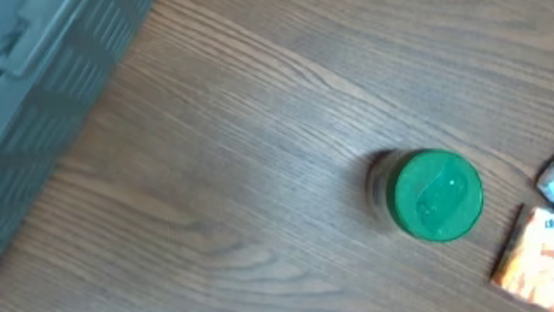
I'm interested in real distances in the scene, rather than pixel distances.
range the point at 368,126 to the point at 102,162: 22.5 cm.
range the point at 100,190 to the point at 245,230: 12.3 cm.
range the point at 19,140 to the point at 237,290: 22.9 cm.
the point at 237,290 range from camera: 47.3 cm.
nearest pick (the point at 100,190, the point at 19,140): The point at 19,140.
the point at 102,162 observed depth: 46.5 cm.
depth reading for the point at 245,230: 47.4 cm.
